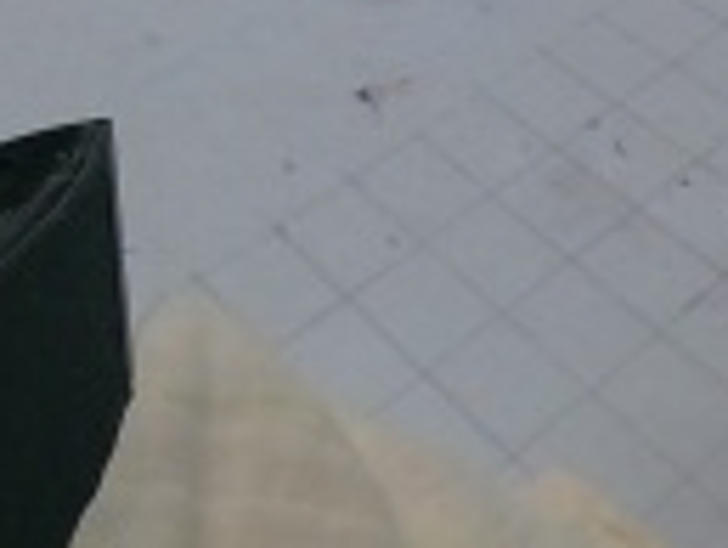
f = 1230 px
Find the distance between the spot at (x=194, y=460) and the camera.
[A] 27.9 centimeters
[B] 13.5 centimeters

B

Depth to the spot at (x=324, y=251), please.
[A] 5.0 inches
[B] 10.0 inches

B

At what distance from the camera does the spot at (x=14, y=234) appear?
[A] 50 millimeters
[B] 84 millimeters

B

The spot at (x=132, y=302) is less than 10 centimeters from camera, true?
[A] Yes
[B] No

B

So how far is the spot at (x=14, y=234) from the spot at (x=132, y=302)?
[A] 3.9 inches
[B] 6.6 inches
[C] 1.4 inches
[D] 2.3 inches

B

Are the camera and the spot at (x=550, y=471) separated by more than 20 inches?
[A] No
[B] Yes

A

